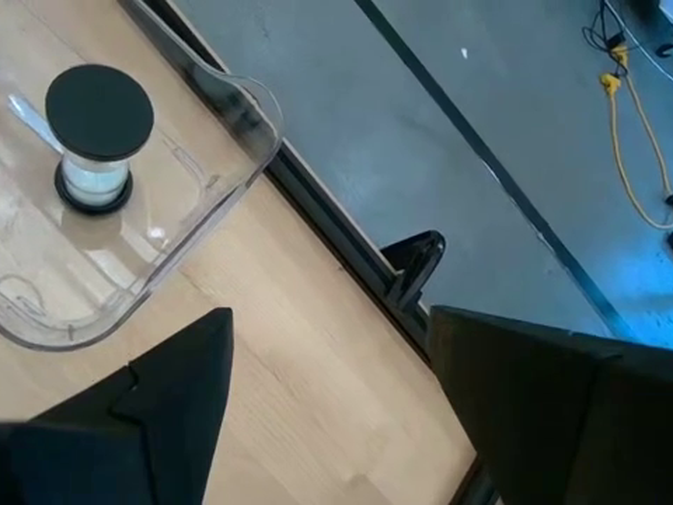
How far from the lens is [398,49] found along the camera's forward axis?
170.0cm

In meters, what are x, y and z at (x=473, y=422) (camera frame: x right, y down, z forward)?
(0.026, 0.033, 0.091)

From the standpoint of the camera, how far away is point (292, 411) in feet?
1.05

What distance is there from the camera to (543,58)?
212.7 cm

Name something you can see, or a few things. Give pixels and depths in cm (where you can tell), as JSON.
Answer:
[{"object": "clear bin", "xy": [227, 169]}, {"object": "black-capped timer", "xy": [101, 133], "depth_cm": 19.8}]

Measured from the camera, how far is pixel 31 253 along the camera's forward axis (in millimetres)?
259

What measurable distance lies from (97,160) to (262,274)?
0.512ft

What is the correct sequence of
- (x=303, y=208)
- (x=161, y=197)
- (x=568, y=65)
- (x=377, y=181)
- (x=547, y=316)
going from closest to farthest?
(x=161, y=197)
(x=303, y=208)
(x=377, y=181)
(x=547, y=316)
(x=568, y=65)

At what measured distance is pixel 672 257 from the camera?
2.30 m

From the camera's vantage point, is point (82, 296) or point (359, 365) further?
point (359, 365)

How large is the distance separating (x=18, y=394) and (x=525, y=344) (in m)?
0.28

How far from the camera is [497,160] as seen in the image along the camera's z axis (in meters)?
1.83

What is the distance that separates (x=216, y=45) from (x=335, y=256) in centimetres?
120.7

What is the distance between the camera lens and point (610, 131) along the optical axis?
2.27m

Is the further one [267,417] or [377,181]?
[377,181]

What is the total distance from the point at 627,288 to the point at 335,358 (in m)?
2.12

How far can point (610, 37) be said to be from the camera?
2431 mm

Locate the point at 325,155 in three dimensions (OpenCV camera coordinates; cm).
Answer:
(-3.7, -30.7, 144.1)
